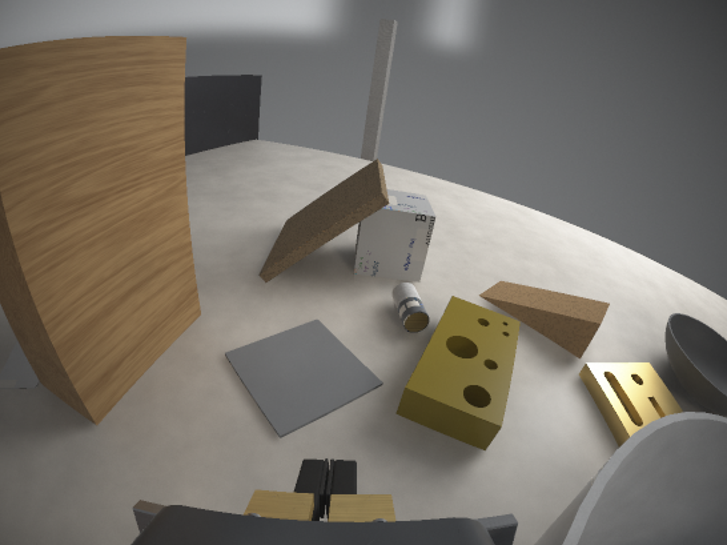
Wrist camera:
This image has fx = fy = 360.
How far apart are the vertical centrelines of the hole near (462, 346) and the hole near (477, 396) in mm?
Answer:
53
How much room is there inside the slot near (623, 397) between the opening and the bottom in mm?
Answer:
8
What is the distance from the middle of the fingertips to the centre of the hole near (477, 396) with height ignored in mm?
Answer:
135
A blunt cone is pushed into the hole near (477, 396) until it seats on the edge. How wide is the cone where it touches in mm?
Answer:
22
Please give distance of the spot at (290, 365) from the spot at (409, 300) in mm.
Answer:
131
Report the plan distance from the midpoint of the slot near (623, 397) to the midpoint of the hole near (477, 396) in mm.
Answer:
173
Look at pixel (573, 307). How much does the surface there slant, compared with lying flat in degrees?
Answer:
19
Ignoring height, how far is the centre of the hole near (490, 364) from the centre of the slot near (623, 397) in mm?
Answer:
154
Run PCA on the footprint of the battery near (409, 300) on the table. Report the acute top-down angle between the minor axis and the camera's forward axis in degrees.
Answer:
81
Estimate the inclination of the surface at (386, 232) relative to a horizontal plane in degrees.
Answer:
90
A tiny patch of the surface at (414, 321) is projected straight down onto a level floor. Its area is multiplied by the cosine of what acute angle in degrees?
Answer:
89
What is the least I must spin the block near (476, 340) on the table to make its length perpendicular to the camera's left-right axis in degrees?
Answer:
21
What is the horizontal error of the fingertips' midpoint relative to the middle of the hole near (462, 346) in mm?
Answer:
174
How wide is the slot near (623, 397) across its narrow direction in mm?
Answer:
17
